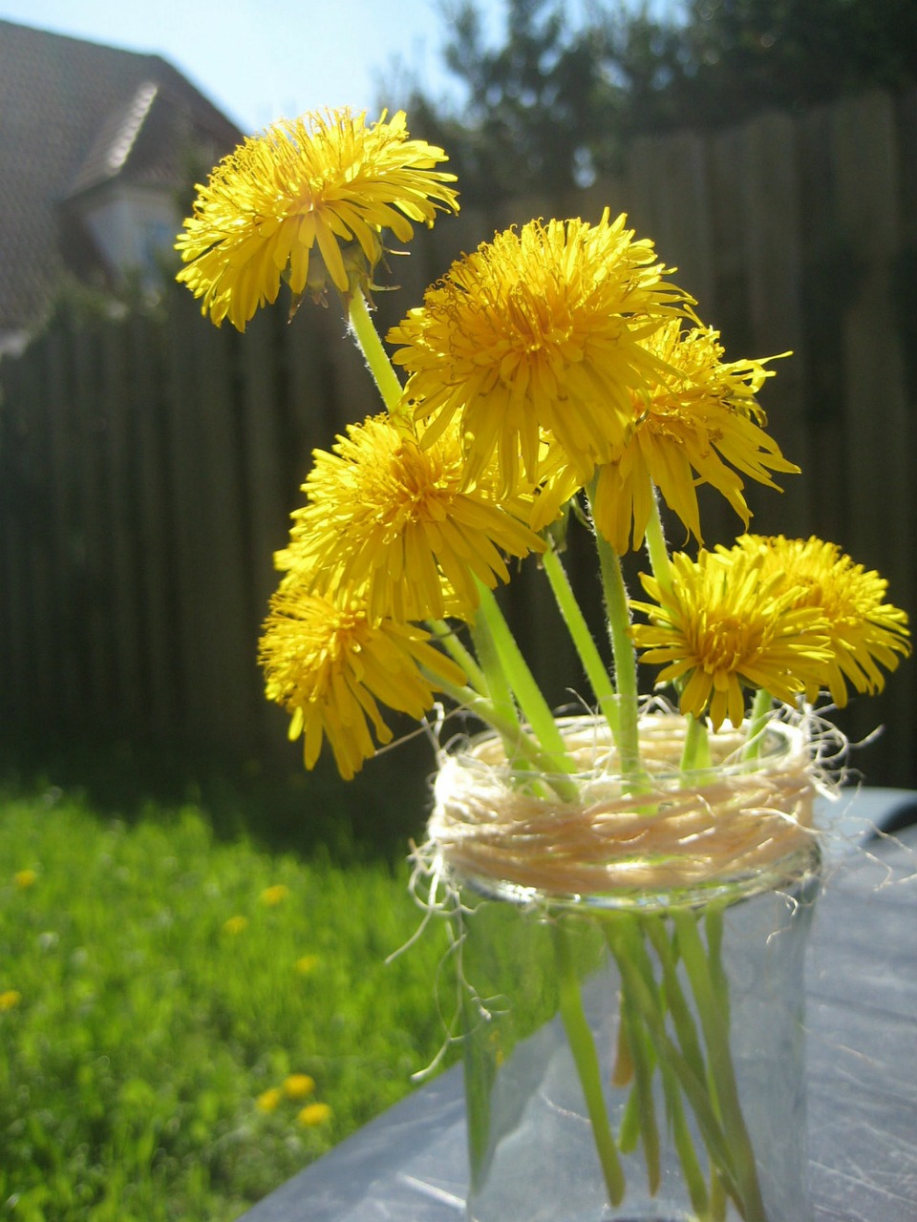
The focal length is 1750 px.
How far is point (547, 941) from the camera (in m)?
0.293
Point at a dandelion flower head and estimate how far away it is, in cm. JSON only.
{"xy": [537, 343], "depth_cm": 25.6}
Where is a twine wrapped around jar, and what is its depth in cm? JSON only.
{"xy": [627, 821], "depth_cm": 27.7}
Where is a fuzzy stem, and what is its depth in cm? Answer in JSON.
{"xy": [620, 659], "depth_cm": 28.4}
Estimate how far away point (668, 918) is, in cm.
28.3
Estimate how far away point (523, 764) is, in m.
0.292
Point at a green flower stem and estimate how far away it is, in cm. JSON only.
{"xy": [682, 1030], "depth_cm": 28.5}
